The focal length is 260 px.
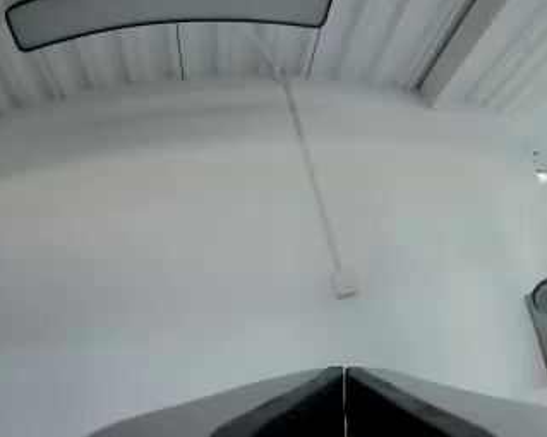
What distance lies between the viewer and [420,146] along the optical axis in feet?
4.269

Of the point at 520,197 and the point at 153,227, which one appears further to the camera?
the point at 520,197

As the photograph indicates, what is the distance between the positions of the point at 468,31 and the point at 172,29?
1.653 metres

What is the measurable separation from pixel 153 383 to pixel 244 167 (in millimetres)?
888

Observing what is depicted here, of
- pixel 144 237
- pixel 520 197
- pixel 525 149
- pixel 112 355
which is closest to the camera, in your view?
pixel 112 355

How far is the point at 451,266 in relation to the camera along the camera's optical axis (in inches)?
38.58

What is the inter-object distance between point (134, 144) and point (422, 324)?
4.859 ft

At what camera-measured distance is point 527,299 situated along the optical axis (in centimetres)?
90.3

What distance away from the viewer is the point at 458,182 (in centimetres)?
121.0

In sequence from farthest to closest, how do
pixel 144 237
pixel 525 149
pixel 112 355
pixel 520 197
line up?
pixel 525 149 → pixel 520 197 → pixel 144 237 → pixel 112 355

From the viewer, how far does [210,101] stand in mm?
1324

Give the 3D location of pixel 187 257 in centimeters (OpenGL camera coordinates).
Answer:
(-31.5, -13.9, -95.5)

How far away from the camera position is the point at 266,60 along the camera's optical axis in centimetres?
140.3

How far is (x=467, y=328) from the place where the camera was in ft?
2.778

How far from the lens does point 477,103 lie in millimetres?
1524

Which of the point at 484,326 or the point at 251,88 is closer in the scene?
the point at 484,326

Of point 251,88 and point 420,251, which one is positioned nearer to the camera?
point 420,251

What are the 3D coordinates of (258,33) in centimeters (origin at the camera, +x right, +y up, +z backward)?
(-12.4, 96.8, -125.1)

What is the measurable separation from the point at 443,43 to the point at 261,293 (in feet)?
5.961

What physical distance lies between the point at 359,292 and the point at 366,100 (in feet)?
3.809

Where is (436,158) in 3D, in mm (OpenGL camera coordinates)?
(909, 369, -1273)

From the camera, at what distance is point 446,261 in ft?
3.246

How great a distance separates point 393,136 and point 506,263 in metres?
0.959
